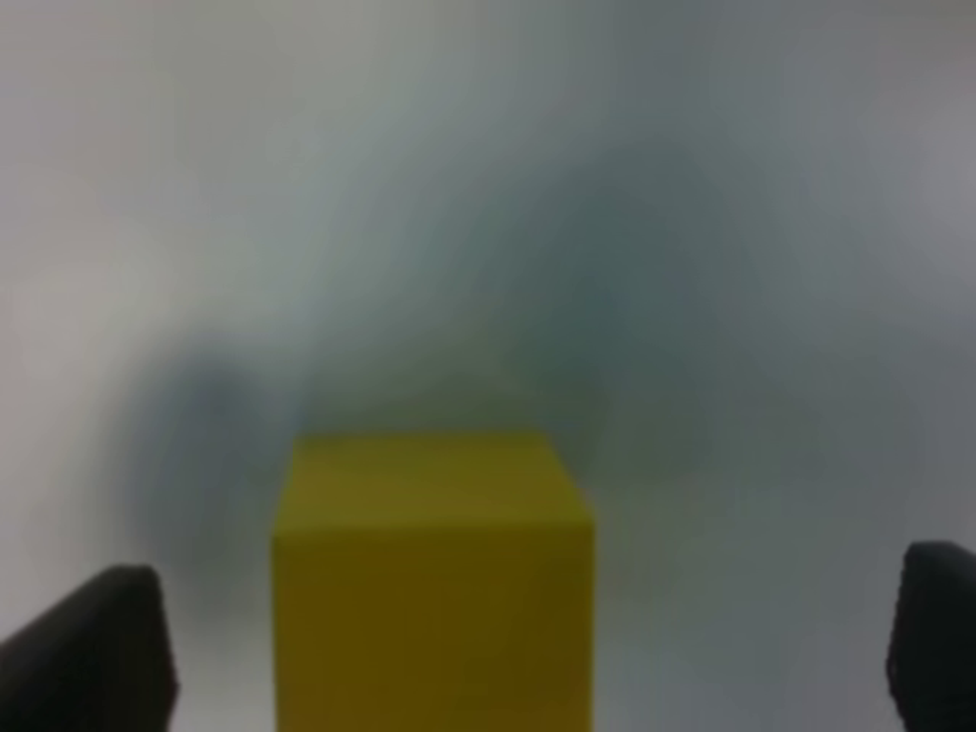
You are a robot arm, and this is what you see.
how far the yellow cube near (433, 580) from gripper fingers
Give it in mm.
Something like 15 millimeters.
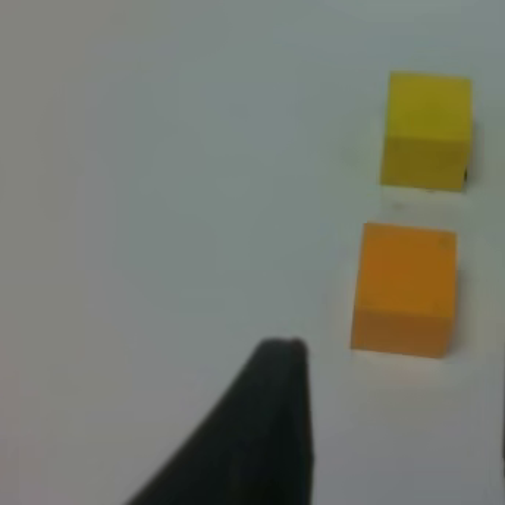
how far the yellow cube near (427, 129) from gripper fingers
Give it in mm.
Something like 286 millimeters.
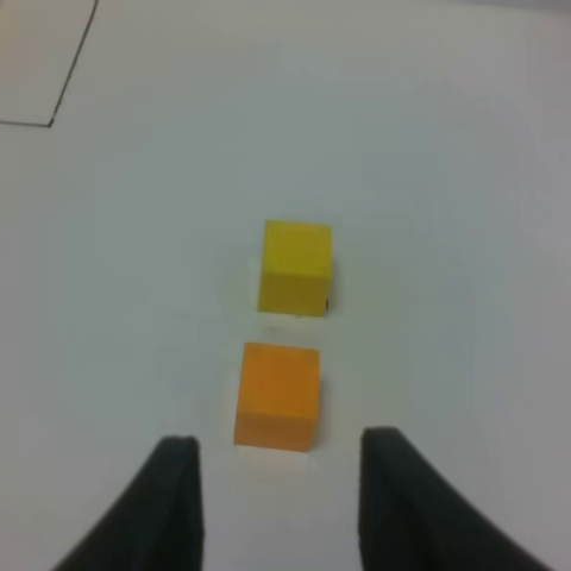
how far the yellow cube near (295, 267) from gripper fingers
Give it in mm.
Something like 286 millimeters.
